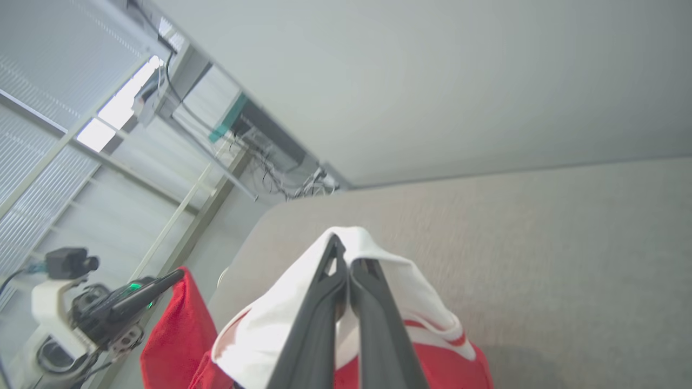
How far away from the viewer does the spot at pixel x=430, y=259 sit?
Maybe 29.4 centimetres.
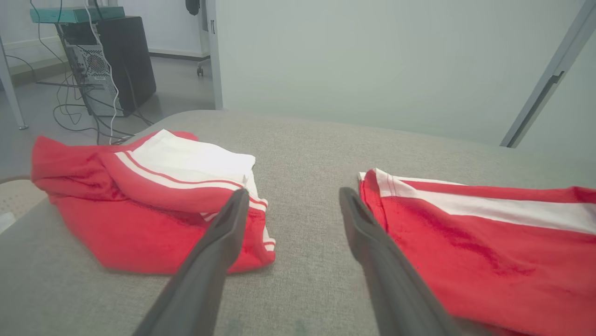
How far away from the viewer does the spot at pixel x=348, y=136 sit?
Maybe 40.1 centimetres.
